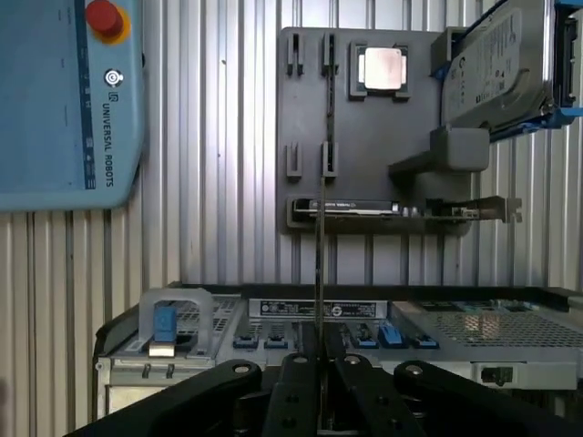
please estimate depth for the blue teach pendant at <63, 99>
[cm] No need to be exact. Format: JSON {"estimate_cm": 34}
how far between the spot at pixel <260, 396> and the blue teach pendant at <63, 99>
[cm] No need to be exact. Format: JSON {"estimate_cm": 36}
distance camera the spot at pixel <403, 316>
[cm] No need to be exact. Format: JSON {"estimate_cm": 32}
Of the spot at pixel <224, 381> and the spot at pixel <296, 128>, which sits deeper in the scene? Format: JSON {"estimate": "spot at pixel <296, 128>"}
